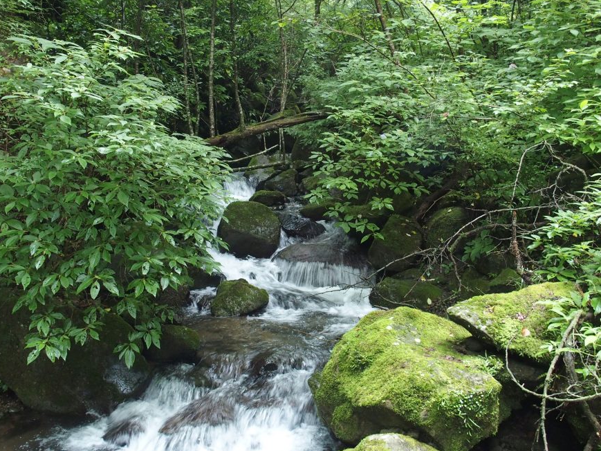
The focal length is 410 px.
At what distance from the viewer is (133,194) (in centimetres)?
402

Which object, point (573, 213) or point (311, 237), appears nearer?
point (573, 213)

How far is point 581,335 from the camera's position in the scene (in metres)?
2.67

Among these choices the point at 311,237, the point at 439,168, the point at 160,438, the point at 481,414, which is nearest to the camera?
the point at 481,414

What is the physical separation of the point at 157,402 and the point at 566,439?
13.5 feet

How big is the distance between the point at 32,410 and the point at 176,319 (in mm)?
2275

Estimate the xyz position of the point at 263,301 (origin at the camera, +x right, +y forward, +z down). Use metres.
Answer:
(-0.66, 7.20, 1.33)

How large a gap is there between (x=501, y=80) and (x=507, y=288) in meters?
3.19

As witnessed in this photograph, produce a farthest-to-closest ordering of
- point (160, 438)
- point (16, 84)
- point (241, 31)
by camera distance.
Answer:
1. point (241, 31)
2. point (160, 438)
3. point (16, 84)

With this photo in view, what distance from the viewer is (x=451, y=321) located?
4.20m

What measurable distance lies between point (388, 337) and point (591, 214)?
6.08ft

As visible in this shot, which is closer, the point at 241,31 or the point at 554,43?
the point at 554,43

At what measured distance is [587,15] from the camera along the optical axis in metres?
4.79

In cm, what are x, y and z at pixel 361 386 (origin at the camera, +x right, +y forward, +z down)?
(51, 348, 135)

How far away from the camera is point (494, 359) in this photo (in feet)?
11.0

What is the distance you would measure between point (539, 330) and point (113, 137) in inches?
146

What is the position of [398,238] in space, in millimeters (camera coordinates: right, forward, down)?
(1793, 7713, 252)

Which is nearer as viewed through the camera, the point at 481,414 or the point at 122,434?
the point at 481,414

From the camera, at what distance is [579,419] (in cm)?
305

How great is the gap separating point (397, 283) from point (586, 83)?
3645mm

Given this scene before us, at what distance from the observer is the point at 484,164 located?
605 centimetres

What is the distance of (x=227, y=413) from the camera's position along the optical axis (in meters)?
4.51

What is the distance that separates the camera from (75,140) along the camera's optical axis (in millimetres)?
3638
